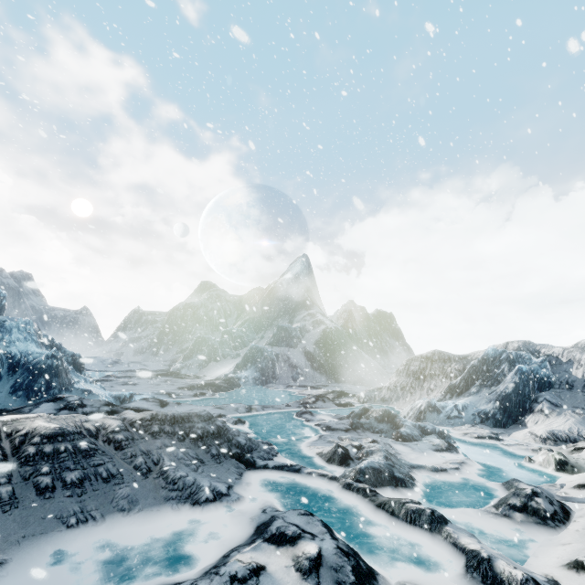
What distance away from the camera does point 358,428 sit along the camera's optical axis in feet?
47.3

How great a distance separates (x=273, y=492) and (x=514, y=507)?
5.84 meters

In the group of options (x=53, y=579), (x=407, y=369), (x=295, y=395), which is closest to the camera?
(x=53, y=579)

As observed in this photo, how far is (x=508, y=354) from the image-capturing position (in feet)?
71.5

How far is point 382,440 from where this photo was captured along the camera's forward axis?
520 inches

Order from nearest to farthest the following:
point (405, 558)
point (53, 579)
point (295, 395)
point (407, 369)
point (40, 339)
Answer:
point (53, 579), point (405, 558), point (40, 339), point (407, 369), point (295, 395)

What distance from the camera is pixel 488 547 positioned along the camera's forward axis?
219 inches

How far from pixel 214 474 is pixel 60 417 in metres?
4.75

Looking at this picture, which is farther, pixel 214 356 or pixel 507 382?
pixel 214 356

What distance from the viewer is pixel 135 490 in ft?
22.2

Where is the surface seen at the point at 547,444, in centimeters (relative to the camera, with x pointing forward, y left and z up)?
(1388, -1208, -722)

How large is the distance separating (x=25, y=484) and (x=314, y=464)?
7813 mm

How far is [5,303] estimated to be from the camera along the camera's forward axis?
103 feet

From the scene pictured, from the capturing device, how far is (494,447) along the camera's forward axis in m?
13.6

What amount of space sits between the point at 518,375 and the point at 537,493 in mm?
15025

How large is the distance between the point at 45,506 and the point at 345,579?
19.3 ft

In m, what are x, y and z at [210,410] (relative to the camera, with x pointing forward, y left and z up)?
(17.80, 4.98, -7.20)

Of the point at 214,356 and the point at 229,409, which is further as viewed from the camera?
the point at 214,356

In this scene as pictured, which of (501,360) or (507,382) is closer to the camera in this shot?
(507,382)

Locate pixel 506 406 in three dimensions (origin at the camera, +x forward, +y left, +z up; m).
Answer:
(17.84, -13.08, -6.94)

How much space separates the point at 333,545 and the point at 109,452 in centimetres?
618

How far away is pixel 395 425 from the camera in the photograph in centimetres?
1442

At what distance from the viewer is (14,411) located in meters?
13.0
